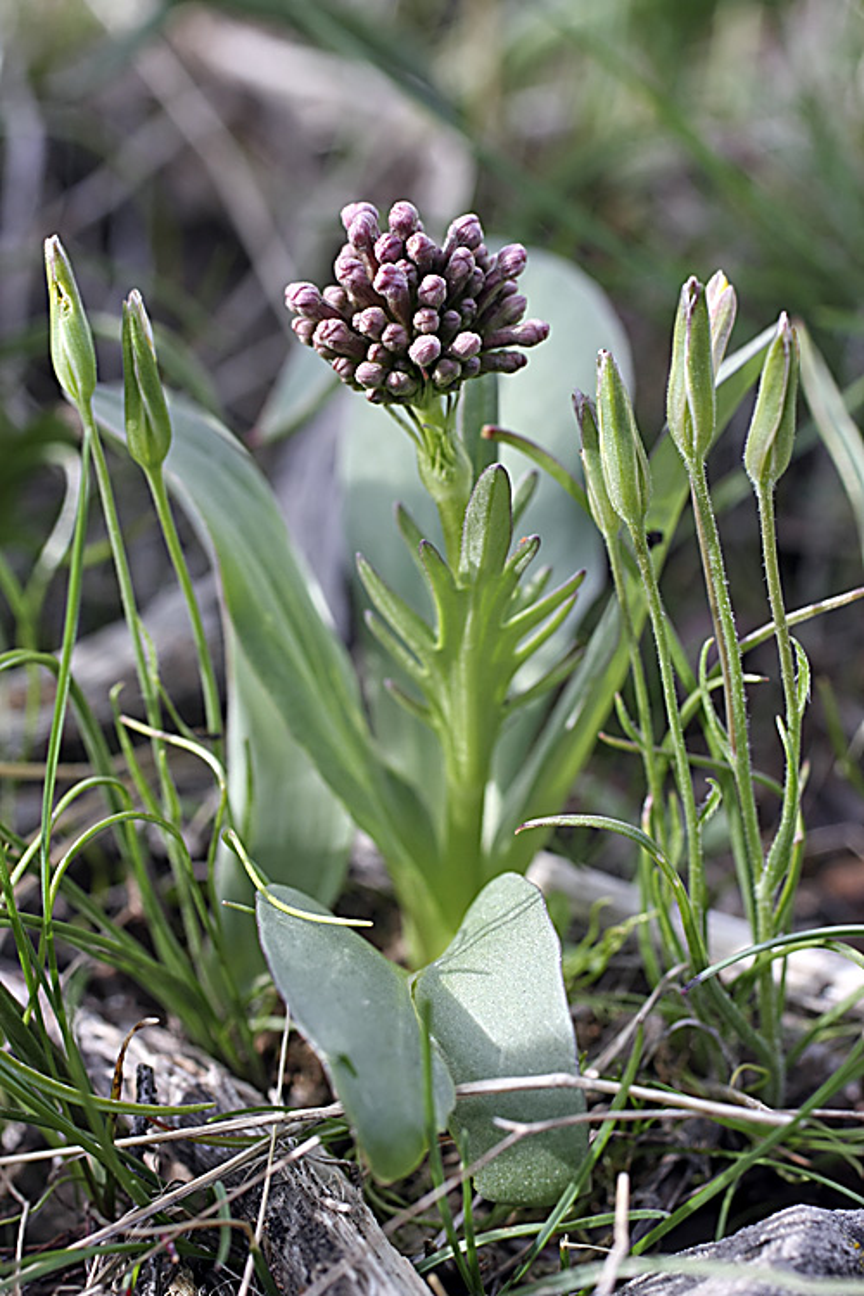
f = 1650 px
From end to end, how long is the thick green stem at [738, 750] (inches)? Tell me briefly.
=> I'd put the thick green stem at [738, 750] at 2.3 in.
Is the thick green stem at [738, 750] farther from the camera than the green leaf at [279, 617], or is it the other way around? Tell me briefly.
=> The green leaf, I'd say.
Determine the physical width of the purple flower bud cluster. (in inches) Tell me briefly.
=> Looks like 1.0 in.
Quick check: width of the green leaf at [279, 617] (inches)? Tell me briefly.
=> Roughly 0.4 in.
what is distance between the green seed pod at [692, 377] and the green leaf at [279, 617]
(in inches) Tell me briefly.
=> Around 2.4 in, point to point.
